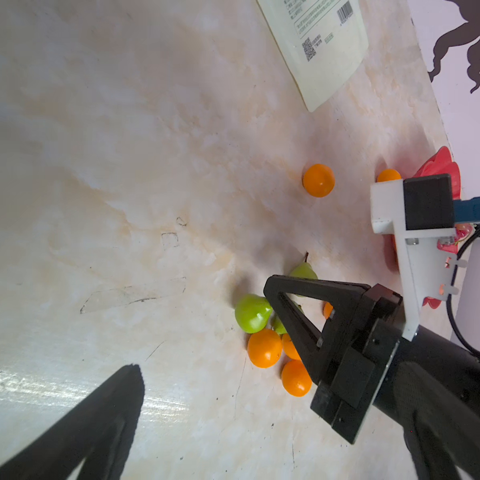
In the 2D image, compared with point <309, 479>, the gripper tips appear higher.
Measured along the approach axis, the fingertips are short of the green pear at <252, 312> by 0.11 m.
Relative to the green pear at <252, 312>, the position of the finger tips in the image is lower.
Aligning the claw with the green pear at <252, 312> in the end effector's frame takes 0.01 m to the left and 0.07 m down.
